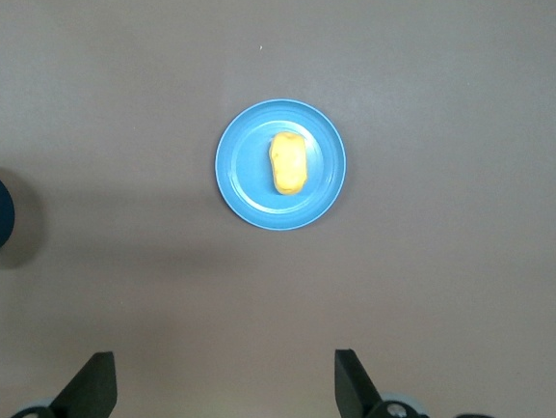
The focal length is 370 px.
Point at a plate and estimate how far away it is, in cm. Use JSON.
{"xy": [244, 175], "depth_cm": 58.3}
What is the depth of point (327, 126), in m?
0.553
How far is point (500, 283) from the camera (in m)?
0.605
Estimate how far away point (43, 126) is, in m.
0.587
